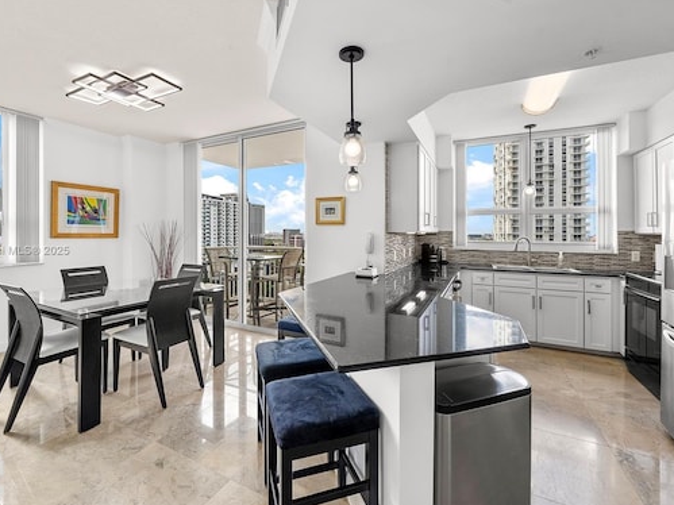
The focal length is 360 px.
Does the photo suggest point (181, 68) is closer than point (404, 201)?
Yes

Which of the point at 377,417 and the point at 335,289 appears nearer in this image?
the point at 377,417

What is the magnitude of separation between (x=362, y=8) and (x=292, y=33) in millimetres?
344

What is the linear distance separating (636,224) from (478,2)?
3697 mm

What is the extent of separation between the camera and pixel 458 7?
139cm

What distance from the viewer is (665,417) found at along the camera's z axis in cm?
227

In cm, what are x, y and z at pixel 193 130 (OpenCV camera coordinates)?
(-189, -161, 464)

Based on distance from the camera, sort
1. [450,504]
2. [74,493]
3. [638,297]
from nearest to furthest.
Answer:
[450,504] → [74,493] → [638,297]

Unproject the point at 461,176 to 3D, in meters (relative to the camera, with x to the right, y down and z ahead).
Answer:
(1.70, -1.05, 4.92)

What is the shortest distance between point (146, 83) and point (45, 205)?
89.7 inches

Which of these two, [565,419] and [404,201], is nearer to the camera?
[565,419]

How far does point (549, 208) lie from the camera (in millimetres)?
4525

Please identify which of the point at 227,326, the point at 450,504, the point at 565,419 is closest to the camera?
the point at 450,504

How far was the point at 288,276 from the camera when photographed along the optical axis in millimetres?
4498

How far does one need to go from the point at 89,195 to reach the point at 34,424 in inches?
125

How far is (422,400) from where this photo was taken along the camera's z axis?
1186mm

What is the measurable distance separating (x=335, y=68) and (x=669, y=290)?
2.41 meters

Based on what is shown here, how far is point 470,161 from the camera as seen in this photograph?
4.90m

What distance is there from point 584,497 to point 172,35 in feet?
11.8

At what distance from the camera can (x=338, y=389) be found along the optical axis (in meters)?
1.44

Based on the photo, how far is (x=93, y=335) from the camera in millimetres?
2349

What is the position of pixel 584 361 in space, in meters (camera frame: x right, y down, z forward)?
(2.49, 1.10, 3.67)

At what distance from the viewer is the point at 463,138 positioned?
4.74 metres
